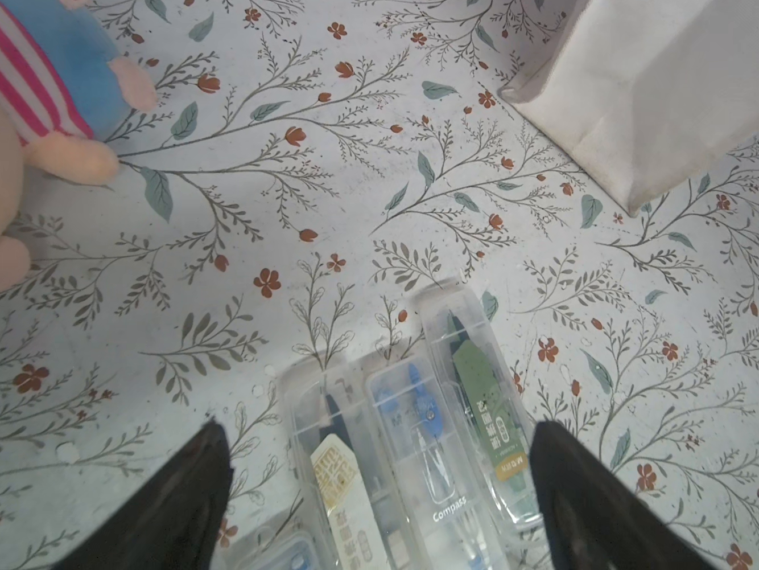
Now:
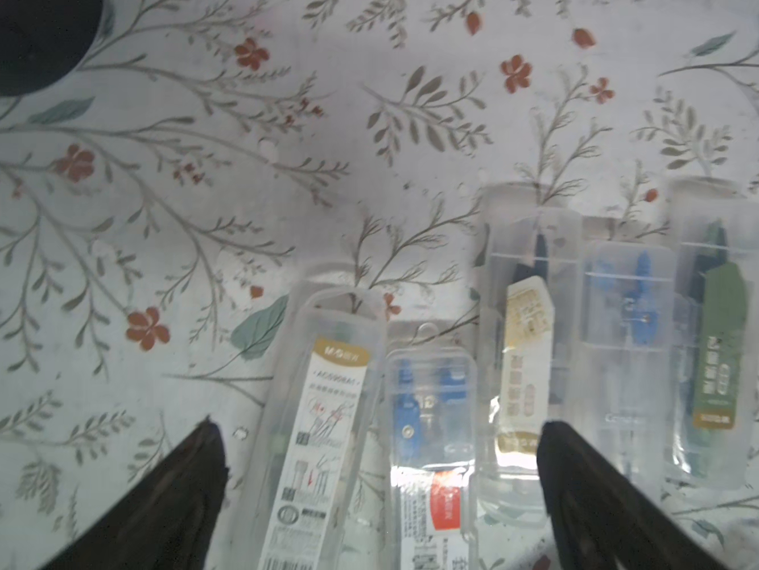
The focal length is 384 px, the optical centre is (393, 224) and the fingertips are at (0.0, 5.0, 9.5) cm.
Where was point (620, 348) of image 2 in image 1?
[421, 450]
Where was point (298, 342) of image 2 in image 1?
out of view
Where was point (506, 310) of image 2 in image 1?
[316, 477]
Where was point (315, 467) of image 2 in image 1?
out of view
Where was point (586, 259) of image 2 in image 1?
[372, 394]
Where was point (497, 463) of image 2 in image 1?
out of view
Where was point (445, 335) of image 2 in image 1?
[286, 526]
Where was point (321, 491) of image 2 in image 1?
out of view
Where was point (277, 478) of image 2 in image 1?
out of view
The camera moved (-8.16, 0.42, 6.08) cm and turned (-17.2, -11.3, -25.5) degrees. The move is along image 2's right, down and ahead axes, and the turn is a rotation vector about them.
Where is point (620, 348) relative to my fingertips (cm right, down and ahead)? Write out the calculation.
Match in image 1: (421, 450)
Lens distortion: small
Without the rotation = (421, 450) rotated by (17.2, 11.3, 25.5) degrees = (422, 326)
Shift in x = 422 − 620 = -198 px
Pixels from centre = 422 − 393 = 29 px
Depth = (focal length × move right − pixels from centre × move ahead) / shift = (384 × (-8.16) − 29 × 6.08) / (-198) = (-3133.44 − 176.32) / (-198) = -3309.76 / (-198) = 16.7 cm
Right of the camera ≈ 10.0 cm
Down from the camera ≈ 5.1 cm
Offset = (right, down, depth) − fingertips = (10.0, 5.1, 16.7) − (0.0, 5.0, 9.5) = (10.0, 0.1, 7.2) cm
Between the fingers? no
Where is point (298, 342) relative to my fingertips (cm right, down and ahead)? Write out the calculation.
Match in image 1: out of view, so can't triangulate
Depth ≈ 16.8 cm
Right of the camera ≈ -4.1 cm
Down from the camera ≈ 4.8 cm
Offset = (right, down, depth) − fingertips = (-4.1, 4.8, 16.8) − (0.0, 5.0, 9.5) = (-4.1, -0.2, 7.3) cm
Between the fingers? no
